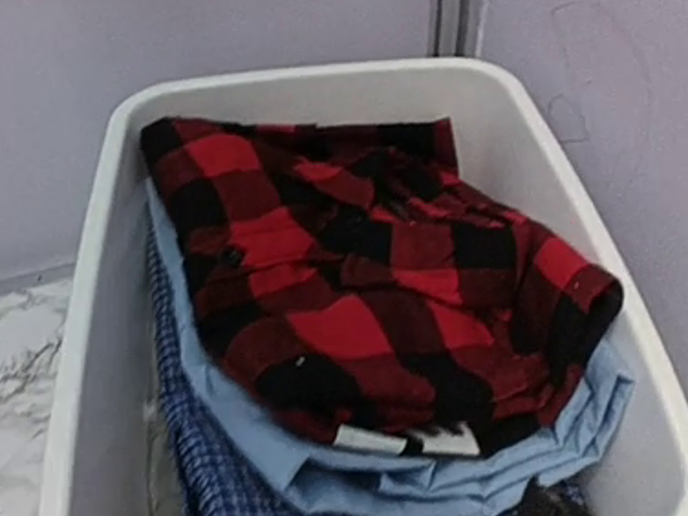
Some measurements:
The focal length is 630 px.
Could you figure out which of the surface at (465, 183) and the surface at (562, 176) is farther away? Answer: surface at (465, 183)
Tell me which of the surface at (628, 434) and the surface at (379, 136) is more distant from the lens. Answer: surface at (379, 136)
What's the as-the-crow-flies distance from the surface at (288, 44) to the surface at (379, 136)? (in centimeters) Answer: 10.3
